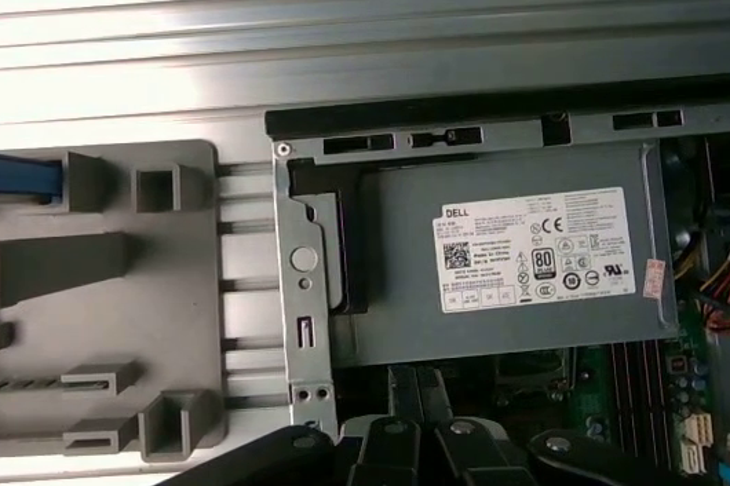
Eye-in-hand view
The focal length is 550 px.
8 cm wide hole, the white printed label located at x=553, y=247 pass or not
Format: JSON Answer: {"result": true}
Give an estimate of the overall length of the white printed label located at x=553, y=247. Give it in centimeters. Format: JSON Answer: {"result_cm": 7.7}
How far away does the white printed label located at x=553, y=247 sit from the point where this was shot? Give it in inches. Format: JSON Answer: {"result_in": 8.5}
